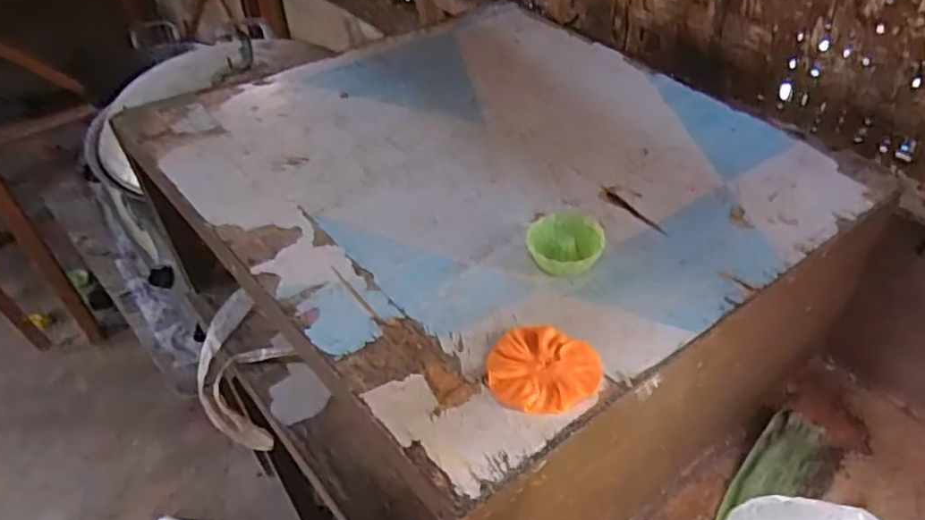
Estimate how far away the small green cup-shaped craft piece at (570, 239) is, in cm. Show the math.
Endpoints: (525, 240), (606, 240)
Real size ≈ 6.6 cm
Apparent size = 606 − 525 = 81 px
Focal length ≈ 660 px
Depth = focal length × real size / apparent size = 660 × 6.6 / 81 = 53.8 cm
